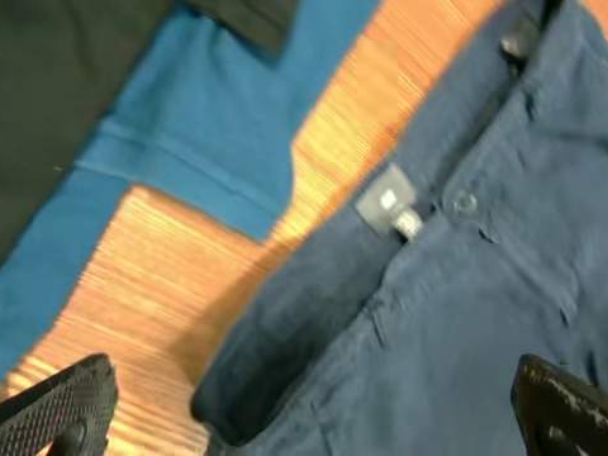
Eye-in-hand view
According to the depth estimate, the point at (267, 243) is 25cm from the camera.
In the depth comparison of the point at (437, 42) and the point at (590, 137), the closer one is the point at (437, 42).
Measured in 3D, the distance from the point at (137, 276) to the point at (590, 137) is 36cm.
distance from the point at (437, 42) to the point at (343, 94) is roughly 9cm
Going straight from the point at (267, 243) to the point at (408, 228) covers 10cm.
